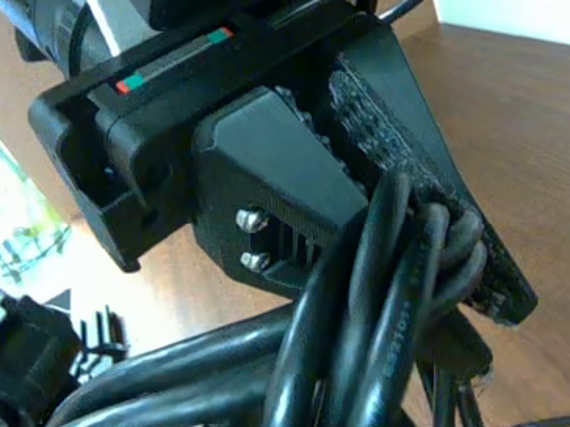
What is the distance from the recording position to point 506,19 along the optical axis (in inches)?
32.61

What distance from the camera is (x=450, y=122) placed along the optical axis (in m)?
0.68

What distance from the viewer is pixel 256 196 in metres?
0.11

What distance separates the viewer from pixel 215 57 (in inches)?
4.52

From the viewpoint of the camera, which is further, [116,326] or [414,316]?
[116,326]

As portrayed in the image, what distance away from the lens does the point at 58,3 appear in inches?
5.94

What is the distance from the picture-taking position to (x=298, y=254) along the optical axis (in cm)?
13.1

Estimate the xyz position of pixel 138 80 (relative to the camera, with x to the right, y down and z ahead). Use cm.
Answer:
(-3.1, -2.9, 11.1)

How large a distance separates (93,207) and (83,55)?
0.173 feet

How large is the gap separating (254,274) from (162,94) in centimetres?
5.6

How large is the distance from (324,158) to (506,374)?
0.33 metres

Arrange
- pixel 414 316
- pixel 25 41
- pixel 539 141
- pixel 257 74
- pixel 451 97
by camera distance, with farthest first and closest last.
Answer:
pixel 451 97, pixel 539 141, pixel 25 41, pixel 257 74, pixel 414 316

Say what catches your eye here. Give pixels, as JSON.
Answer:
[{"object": "cables", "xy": [349, 332]}]

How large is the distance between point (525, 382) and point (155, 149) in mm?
353

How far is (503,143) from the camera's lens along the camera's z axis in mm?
599

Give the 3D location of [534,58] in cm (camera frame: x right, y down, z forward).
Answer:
(37.5, -23.3, 73.5)

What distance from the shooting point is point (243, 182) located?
0.11m

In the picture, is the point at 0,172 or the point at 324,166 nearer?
the point at 324,166
